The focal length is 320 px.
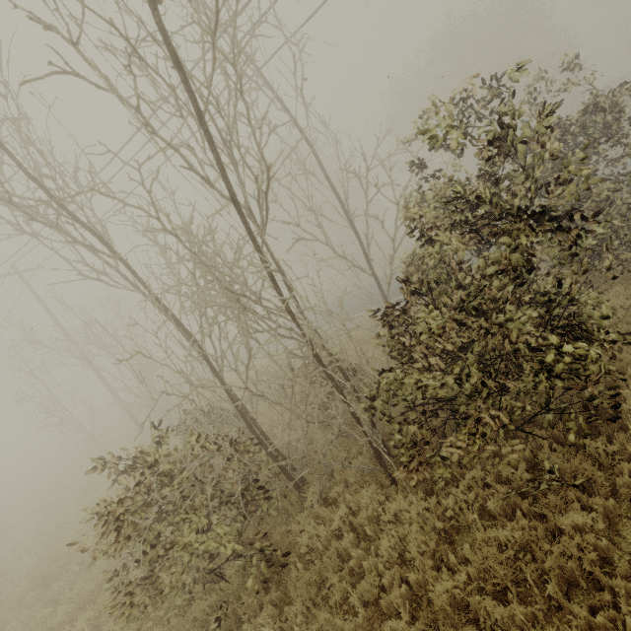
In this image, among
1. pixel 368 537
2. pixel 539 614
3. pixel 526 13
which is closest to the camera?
pixel 539 614

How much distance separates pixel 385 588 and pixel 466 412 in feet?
12.3

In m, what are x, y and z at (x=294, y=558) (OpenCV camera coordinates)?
(-0.40, 4.56, 5.92)

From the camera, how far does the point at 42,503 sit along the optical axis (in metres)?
16.8

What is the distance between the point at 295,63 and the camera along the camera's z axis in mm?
8438

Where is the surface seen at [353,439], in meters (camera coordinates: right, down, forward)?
(0.84, 2.73, 6.97)

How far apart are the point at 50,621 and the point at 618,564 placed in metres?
11.7

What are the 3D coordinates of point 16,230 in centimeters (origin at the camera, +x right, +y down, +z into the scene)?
(-685, -195, 723)

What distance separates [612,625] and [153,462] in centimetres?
623

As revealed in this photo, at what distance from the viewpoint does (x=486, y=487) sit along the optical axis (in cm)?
556

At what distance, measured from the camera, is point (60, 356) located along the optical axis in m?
16.7

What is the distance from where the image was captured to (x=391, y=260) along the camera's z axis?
9.66 m

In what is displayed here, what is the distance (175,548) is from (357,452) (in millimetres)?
4357

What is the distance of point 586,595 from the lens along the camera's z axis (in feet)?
12.3

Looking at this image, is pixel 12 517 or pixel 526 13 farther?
pixel 526 13

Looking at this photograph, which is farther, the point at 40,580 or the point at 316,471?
the point at 40,580

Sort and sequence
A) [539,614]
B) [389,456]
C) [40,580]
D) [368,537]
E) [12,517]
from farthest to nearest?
[12,517]
[40,580]
[389,456]
[368,537]
[539,614]

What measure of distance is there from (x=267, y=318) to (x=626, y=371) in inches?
264

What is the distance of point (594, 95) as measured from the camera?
6.91 meters

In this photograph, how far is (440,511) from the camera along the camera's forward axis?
529cm

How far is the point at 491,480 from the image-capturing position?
527 cm

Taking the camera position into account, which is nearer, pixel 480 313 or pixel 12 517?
pixel 480 313
